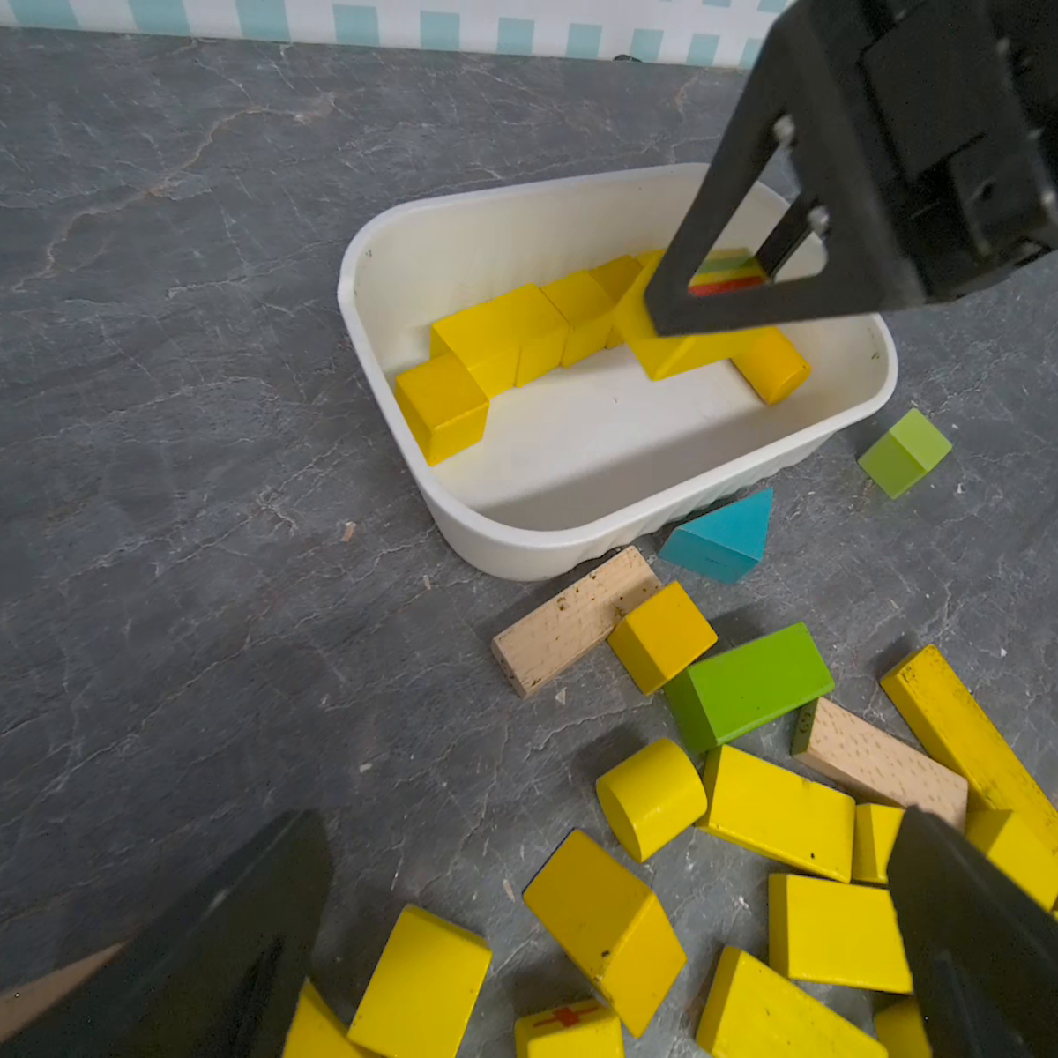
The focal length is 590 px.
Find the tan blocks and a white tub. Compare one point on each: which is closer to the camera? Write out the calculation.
Tan blocks: at (570, 623), depth ~ 24.3 cm
White tub: at (621, 440), depth ~ 30.4 cm
Comparison: 24.3 < 30.4
Answer: tan blocks
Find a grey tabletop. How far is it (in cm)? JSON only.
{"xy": [70, 458], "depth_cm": 23.5}
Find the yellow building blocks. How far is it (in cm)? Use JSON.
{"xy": [780, 812], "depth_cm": 22.8}
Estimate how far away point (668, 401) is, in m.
0.32
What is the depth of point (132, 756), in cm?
19.8
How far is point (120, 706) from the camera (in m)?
0.20
